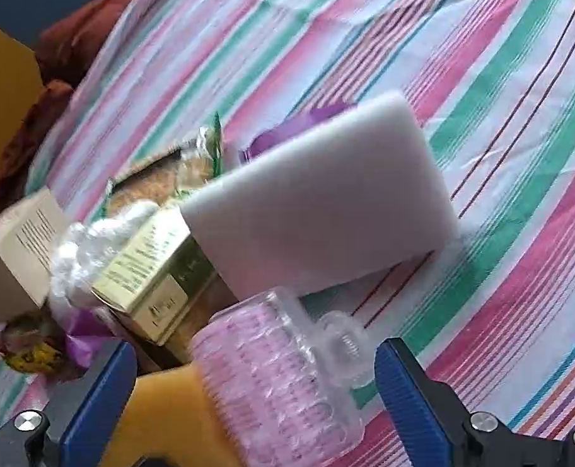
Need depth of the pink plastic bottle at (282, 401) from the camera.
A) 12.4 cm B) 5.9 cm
A
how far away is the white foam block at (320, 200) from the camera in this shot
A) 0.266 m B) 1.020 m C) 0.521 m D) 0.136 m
D
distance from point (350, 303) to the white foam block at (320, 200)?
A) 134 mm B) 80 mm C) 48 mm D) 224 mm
C
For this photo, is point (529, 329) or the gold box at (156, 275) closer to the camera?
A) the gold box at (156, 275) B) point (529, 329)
B
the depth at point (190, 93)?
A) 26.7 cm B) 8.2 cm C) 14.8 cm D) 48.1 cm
A
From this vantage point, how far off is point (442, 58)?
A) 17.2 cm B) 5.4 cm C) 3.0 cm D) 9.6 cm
A
